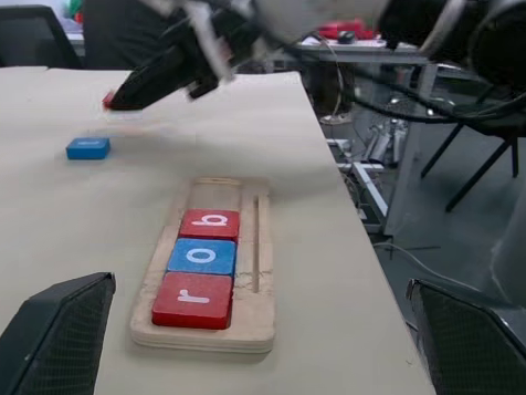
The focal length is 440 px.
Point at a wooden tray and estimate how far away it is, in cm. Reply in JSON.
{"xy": [251, 332], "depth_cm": 17.9}
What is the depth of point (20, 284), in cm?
22.0
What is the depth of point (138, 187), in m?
0.323
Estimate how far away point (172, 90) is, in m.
0.364
